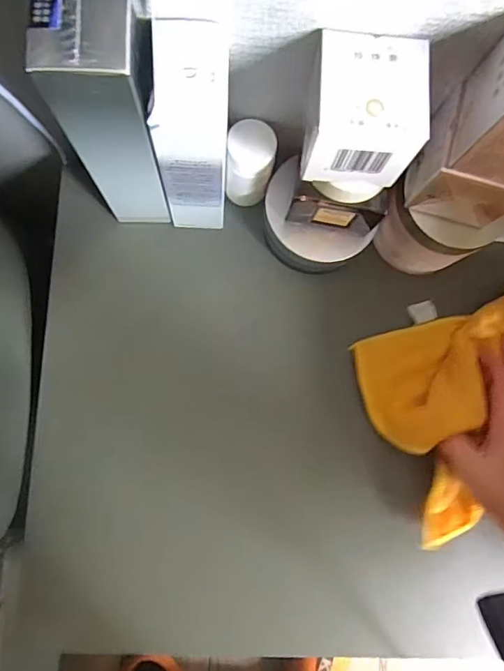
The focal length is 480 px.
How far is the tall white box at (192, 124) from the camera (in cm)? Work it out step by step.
Edge pixels: (191, 19), (183, 228)
Physical size ≈ 14.4 cm
Apparent size = √((191 - 183)² + (228 - 19)²) = 209 px
Distance from the camera = focal length × physical size / apparent size = 480 × 14.4 / 209 = 33.1 cm
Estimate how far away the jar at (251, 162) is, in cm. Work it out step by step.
Edge pixels: (253, 118), (249, 207)
Physical size ≈ 7.2 cm
Apparent size = √((253 - 249)² + (207 - 118)²) = 89 px
Distance from the camera = focal length × physical size / apparent size = 480 × 7.2 / 89 = 38.8 cm
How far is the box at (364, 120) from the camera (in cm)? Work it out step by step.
Edge pixels: (378, 35), (379, 191)
Physical size ≈ 9.4 cm
Apparent size = √((379 - 378)² + (191 - 35)²) = 156 px
Distance from the camera = focal length × physical size / apparent size = 480 × 9.4 / 156 = 28.9 cm
